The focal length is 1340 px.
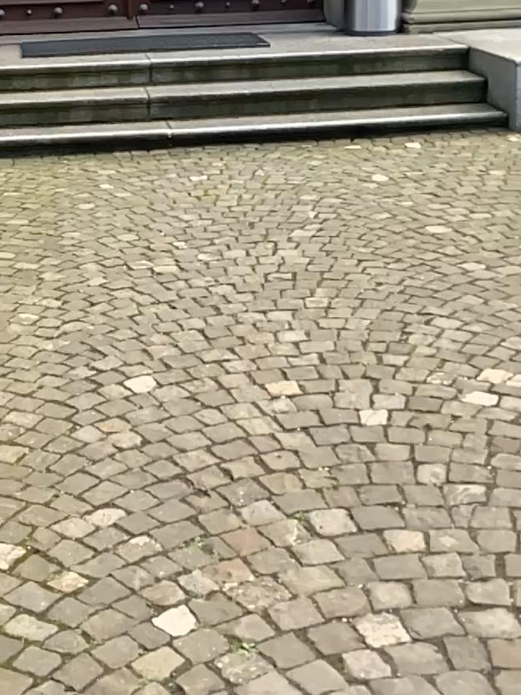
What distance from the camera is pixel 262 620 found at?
2.78 meters

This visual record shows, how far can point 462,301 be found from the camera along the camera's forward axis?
467cm

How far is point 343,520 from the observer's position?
3.17 meters

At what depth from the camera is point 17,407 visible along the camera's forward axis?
12.4 feet

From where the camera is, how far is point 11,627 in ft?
9.00

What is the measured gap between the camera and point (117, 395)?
387cm

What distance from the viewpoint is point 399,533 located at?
10.2ft

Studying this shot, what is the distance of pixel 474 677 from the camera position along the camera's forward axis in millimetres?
2613

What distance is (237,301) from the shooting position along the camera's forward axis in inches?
185
